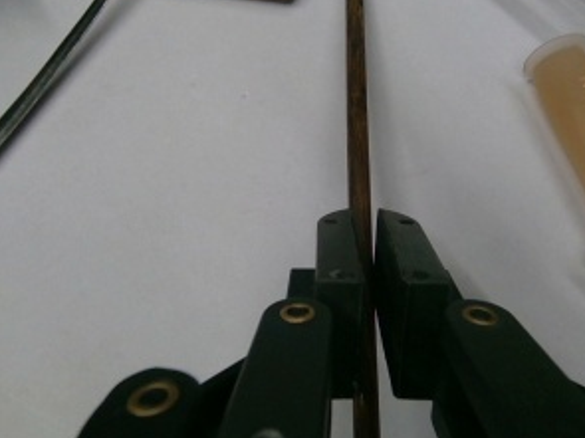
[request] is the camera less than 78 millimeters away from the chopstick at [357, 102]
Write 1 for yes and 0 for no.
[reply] 0
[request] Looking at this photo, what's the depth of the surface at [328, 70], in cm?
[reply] About 16.3 centimeters.
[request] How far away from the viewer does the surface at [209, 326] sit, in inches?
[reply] About 5.2 inches.
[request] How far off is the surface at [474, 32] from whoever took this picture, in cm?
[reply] About 16.0 centimeters.
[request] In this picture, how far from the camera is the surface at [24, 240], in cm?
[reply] About 15.4 centimeters.
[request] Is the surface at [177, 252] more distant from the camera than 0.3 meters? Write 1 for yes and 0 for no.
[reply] 0
